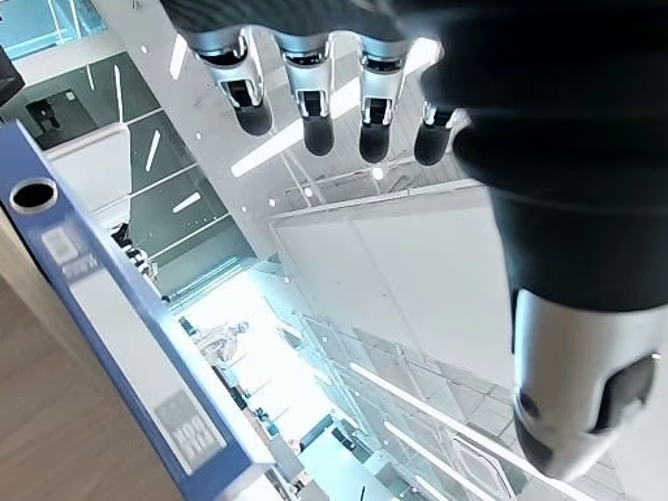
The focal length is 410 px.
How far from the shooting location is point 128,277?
10.80 inches

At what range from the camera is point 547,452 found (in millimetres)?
86

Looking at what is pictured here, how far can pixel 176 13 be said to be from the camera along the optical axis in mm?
92

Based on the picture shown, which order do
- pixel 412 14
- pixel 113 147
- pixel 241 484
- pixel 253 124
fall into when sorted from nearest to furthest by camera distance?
1. pixel 412 14
2. pixel 253 124
3. pixel 241 484
4. pixel 113 147

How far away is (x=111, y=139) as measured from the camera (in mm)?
747

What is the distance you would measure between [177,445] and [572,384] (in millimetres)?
205

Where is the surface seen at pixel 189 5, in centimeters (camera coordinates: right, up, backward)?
(-3.1, 5.2, -8.8)

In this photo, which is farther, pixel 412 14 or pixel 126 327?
pixel 126 327

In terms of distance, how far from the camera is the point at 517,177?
6.0 cm

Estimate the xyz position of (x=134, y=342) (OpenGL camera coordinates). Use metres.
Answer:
(-0.119, -0.055, -0.246)

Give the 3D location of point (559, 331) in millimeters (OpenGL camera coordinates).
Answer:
(39, -14, -70)

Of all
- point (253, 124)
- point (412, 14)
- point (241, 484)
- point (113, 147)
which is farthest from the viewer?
point (113, 147)

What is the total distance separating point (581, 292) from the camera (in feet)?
0.206

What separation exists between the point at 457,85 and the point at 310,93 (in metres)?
0.114

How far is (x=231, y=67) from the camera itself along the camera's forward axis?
0.438 feet

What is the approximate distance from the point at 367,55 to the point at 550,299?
106 mm

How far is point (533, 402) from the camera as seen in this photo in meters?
0.082

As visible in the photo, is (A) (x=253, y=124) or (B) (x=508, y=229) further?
(A) (x=253, y=124)

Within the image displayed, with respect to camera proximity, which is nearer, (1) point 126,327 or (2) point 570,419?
(2) point 570,419

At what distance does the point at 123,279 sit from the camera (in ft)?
0.874

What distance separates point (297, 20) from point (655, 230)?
0.251 ft

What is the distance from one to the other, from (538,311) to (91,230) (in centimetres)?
29.5

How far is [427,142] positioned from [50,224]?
0.842 ft
